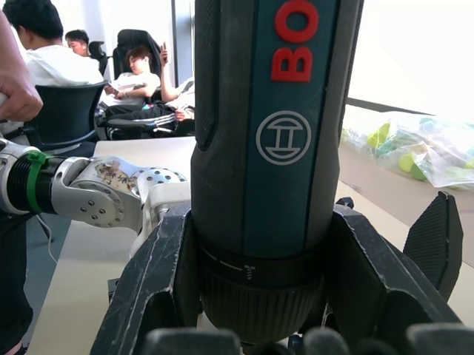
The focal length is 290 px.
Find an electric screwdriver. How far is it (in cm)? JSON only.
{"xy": [274, 59], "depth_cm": 5.6}
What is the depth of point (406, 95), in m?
0.91
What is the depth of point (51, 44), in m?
1.30
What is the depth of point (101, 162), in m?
0.27
